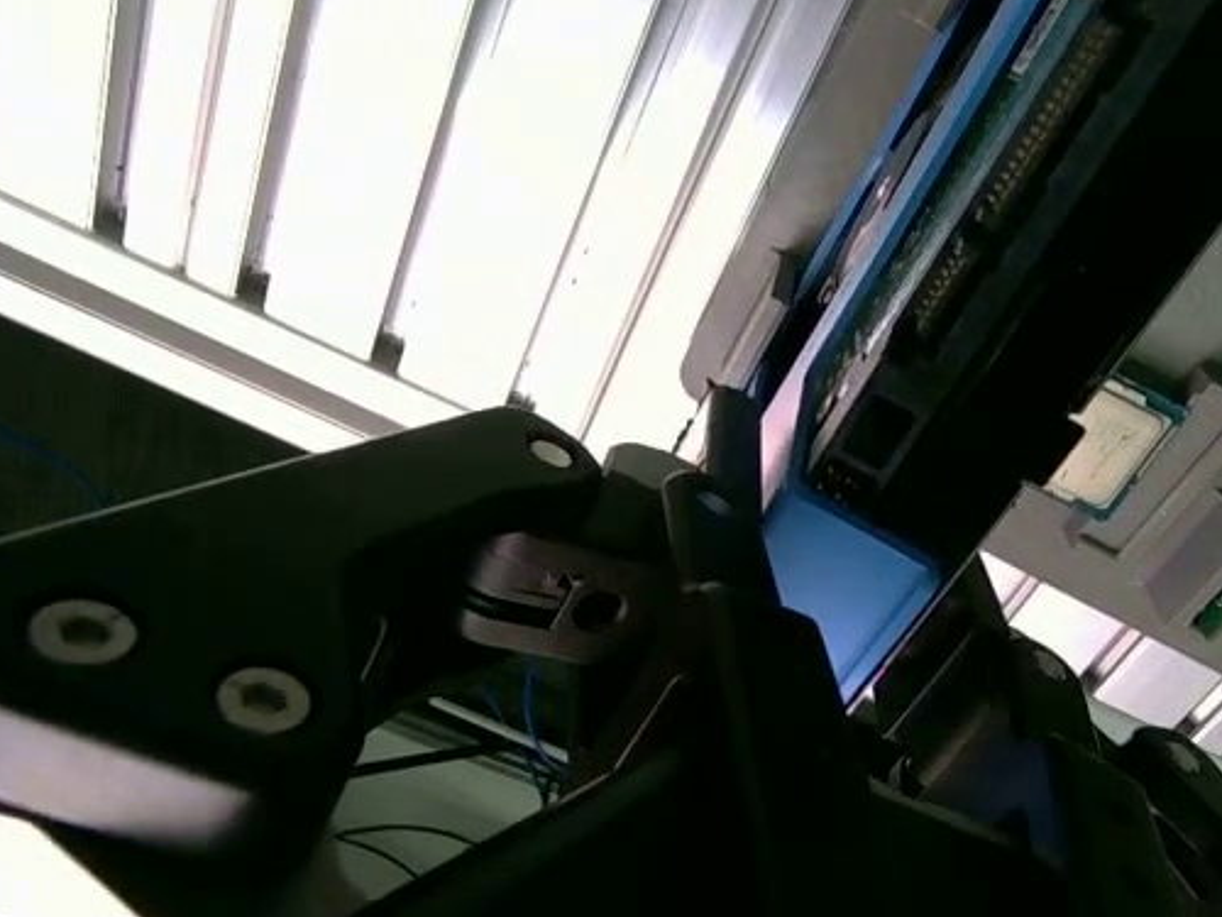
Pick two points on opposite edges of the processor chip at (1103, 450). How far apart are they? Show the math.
Real span ≈ 3.0 cm
Edges: (1065, 501), (1136, 407)
Span in the image = √((1136 - 1065)² + (501 - 407)²) = 118 px
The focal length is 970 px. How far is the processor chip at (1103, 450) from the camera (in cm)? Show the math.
Distance = focal length · real span / span in the image = 970 · 3.0 / 118 = 24.7 cm
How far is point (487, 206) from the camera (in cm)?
24.9
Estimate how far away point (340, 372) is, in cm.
27.8
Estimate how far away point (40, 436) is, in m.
1.263
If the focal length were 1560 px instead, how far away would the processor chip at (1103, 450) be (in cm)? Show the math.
Distance = focal length · real span / span in the image = 1560 · 3.0 / 118 = 39.7 cm
